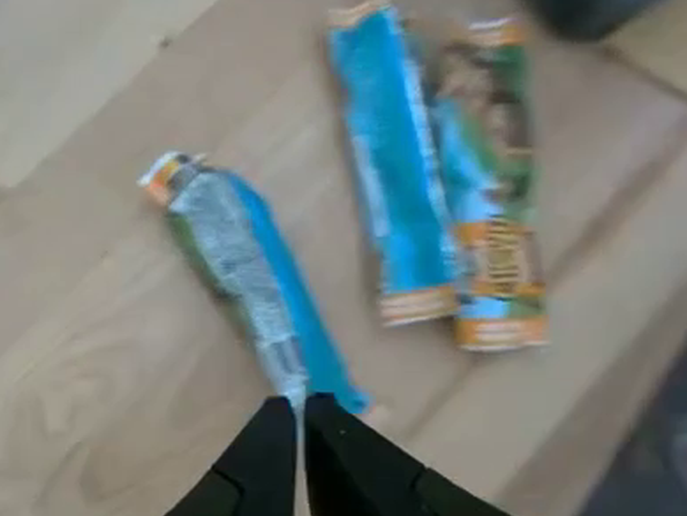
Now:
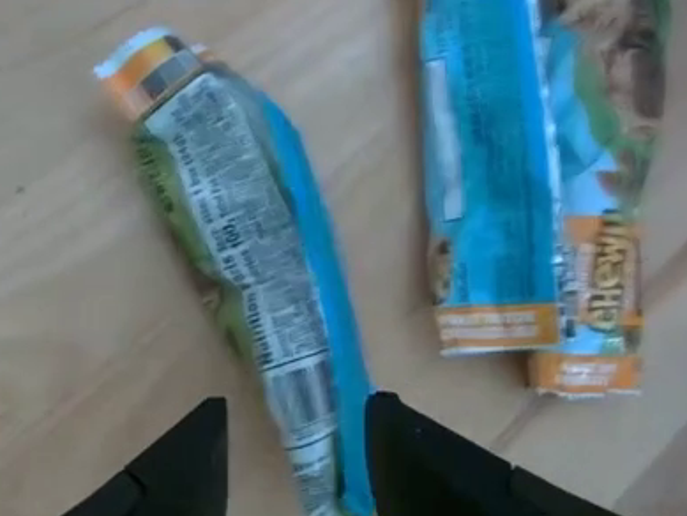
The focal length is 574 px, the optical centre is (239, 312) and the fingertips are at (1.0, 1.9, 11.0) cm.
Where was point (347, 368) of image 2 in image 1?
[310, 336]
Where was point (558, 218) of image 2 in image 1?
[446, 227]
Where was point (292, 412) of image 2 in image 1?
[277, 368]
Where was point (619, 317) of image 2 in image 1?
[518, 288]
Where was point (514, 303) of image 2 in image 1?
[425, 287]
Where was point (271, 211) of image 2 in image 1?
[249, 248]
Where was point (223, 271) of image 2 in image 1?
[226, 287]
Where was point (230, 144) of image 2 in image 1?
[219, 211]
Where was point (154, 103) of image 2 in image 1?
[174, 194]
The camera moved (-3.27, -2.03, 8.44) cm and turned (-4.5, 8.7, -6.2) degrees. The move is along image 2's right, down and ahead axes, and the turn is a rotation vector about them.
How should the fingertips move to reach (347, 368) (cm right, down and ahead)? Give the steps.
In image 1: (310, 336)
Lens distortion: small
Without the rotation = (310, 336) rotated by (4.5, -8.7, 6.2) degrees = (222, 294)
Disparity in x = 222 - 347 = -125 px
Pixels from centre = 222 - 239 = -17 px
Depth = (focal length * move right - pixels from centre * move ahead) / disparity = (574 * (-3.27) - (-17) * 8.44) / (-125) = (-1876.98 - (-143.48)) / (-125) = -1733.5 / (-125) = 13.9 cm
Right of the camera = (x - centre x) * depth / focal length = (347 - 239) * 13.9 / 574 = 2.6 cm
Down from the camera = (y - centre y) * depth / focal length = (368 - 312) * 13.9 / 574 = 1.4 cm
From the fingertips = (right, down, depth) - fingertips = (2.6, 1.4, 13.9) - (1.0, 1.9, 11.0) = (1.6, -0.5, 2.9) cm
If I closed now, would that point be between the fingertips? no
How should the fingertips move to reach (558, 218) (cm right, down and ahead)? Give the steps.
In image 1: (446, 227)
Lens distortion: small
Without the rotation = (446, 227) rotated by (4.5, -8.7, 6.2) degrees = (364, 203)
Disparity in x = 364 - 558 = -194 px
Pixels from centre = 364 - 239 = 125 px
Depth = (focal length * move right - pixels from centre * move ahead) / disparity = (574 * (-3.27) - 125 * 8.44) / (-194) = (-1876.98 - 1055) / (-194) = -2931.98 / (-194) = 15.1 cm
Right of the camera ≈ 8.5 cm
Down from the camera ≈ -2.5 cm
From the fingertips = (right, down, depth) - fingertips = (8.5, -2.5, 15.1) - (1.0, 1.9, 11.0) = (7.5, -4.4, 4.1) cm
If I closed now, would that point be between the fingertips? no
